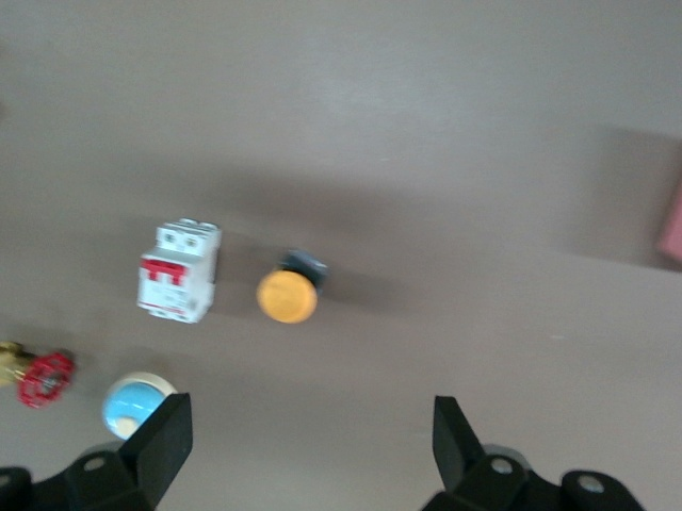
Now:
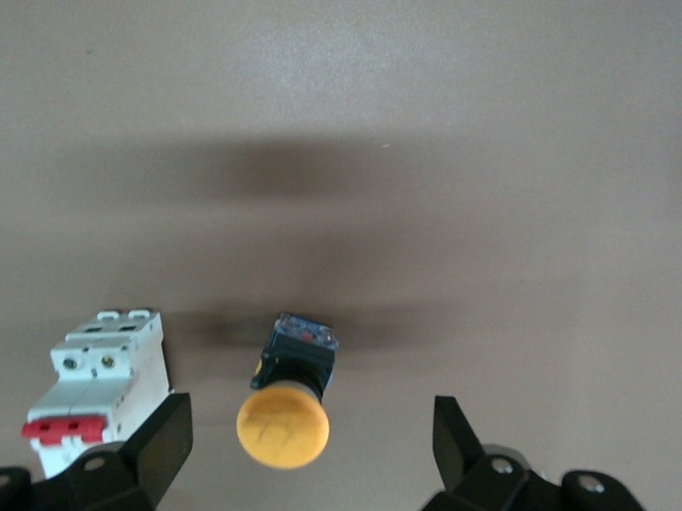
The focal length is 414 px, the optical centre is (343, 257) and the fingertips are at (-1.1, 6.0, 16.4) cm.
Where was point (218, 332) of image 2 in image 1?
[253, 252]
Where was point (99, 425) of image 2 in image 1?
[184, 271]
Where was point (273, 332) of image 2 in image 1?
[288, 254]
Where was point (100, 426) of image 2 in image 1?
[185, 272]
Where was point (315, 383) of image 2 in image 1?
[311, 280]
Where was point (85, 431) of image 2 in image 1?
[175, 273]
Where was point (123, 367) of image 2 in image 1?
[199, 248]
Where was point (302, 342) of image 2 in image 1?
[306, 264]
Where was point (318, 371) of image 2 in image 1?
[313, 279]
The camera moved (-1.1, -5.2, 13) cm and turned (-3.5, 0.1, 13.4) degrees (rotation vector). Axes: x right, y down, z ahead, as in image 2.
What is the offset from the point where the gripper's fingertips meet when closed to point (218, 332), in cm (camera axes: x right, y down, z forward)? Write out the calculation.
In image 1: (253, 252)
Lens distortion: small
Corrected for the turn = (253, 252) rotated by (3.5, -0.1, -13.4) degrees = (251, 248)
Parallax in y = 248 − 332 = -84 px
Pixels from centre = 248 − 257 = -9 px
Depth = (focal length × move down − pixels from centre × move ahead) / parallax = (414 × (-5.2) − (-9) × 13) / (-84) = (-2152.8 − (-117)) / (-84) = -2035.8 / (-84) = 24.2 cm
Right of the camera = (x − centre x) × depth / focal length = (218 − 343) × 24.2 / 414 = -7.3 cm
Down from the camera = (y − centre y) × depth / focal length = (332 − 257) × 24.2 / 414 = 4.4 cm
Offset = (right, down, depth) − fingertips = (-7.3, 4.4, 24.2) − (-1.1, 6.0, 16.4) = (-6.2, -1.6, 7.8) cm
Between the fingers? no
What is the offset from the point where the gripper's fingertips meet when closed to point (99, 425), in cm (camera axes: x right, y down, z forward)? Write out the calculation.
In image 1: (184, 271)
Lens distortion: small
Corrected for the turn = (184, 271) rotated by (3.5, -0.1, -13.4) degrees = (188, 282)
Parallax in y = 282 − 425 = -143 px
Pixels from centre = 282 − 257 = 25 px
Depth = (focal length × move down − pixels from centre × move ahead) / parallax = (414 × (-5.2) − 25 × 13) / (-143) = (-2152.8 − 325) / (-143) = -2477.8 / (-143) = 17.3 cm
Right of the camera = (x − centre x) × depth / focal length = (99 − 343) × 17.3 / 414 = -10.2 cm
Down from the camera = (y − centre y) × depth / focal length = (425 − 257) × 17.3 / 414 = 7.0 cm
Offset = (right, down, depth) − fingertips = (-10.2, 7.0, 17.3) − (-1.1, 6.0, 16.4) = (-9.1, 1.0, 0.9) cm
Between the fingers? no
